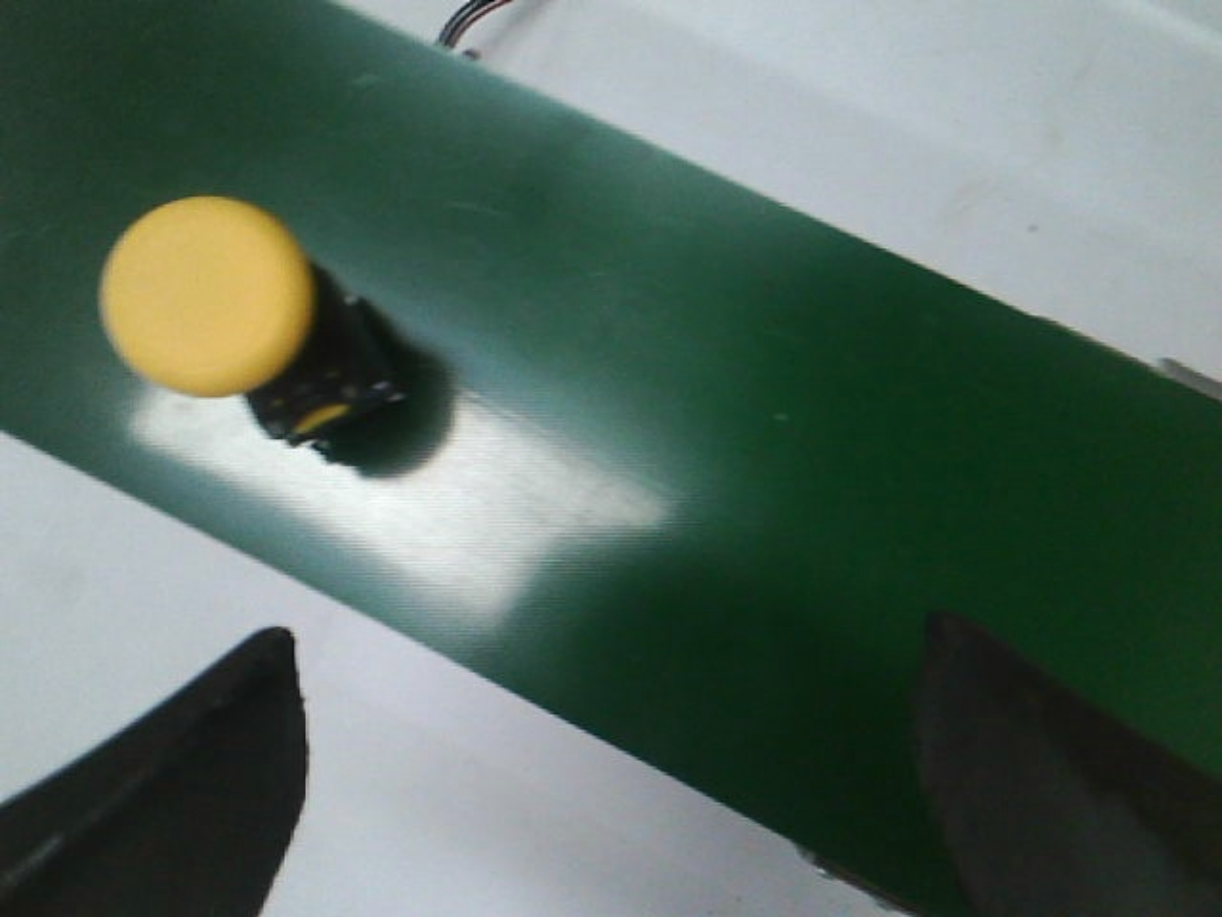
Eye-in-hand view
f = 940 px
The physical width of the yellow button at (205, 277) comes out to 0.033 m.
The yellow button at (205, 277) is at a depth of 0.149 m.
